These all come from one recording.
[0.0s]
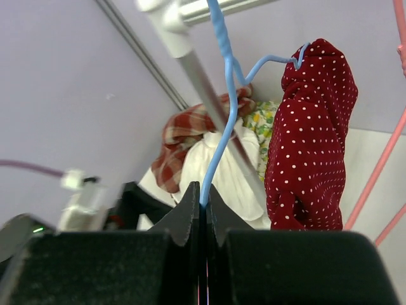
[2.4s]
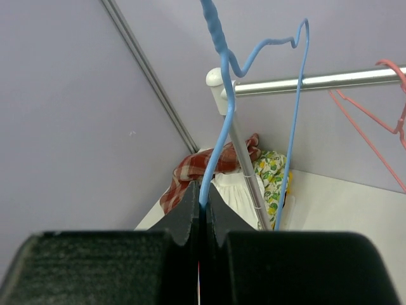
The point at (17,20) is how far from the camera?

24.2 in

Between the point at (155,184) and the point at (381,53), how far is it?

33.9 in

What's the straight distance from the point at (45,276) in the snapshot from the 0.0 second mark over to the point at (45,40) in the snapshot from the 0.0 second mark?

31.5 in

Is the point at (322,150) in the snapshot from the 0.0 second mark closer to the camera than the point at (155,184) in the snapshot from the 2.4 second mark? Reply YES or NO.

YES

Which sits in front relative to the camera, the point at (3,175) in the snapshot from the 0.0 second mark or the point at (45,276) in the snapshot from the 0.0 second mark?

the point at (45,276) in the snapshot from the 0.0 second mark

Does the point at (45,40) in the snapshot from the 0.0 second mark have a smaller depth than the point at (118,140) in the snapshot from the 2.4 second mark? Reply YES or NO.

YES

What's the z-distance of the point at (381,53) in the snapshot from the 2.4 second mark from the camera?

17.8 in

